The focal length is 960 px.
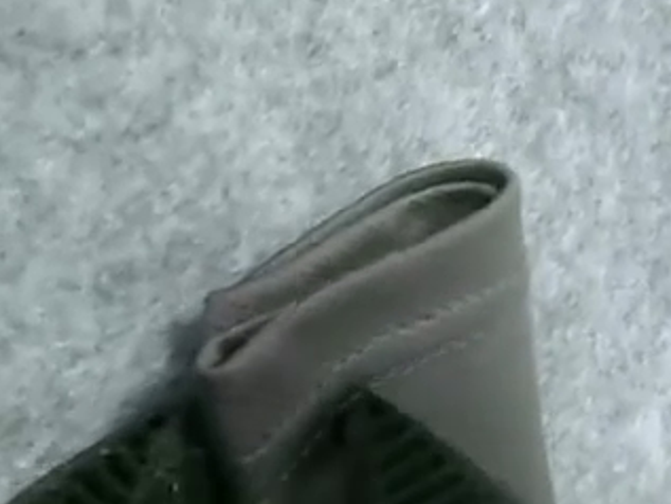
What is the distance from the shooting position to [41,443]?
116 mm

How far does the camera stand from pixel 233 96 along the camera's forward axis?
0.126 m

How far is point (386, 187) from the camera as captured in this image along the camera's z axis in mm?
139

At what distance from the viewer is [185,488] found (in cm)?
12.0

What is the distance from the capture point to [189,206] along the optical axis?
12.4 centimetres

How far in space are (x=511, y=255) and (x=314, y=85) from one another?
37 mm

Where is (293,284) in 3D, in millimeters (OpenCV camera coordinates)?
(-6, 4, 126)

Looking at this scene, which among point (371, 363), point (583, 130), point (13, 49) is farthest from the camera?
point (583, 130)

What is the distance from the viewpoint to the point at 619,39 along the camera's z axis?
170 millimetres

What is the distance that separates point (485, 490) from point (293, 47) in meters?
0.063

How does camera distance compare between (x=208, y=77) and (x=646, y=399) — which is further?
(x=646, y=399)

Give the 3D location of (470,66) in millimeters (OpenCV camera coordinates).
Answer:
(21, -28, 151)

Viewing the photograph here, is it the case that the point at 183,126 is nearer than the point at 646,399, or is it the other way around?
the point at 183,126

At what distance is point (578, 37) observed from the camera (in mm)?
164

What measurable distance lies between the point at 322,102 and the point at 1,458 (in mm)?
64

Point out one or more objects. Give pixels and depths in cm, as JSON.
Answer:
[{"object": "dark green shirt", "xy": [401, 301], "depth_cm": 13.1}]

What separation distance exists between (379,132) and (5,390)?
0.064 meters

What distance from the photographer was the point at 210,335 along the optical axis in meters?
0.122
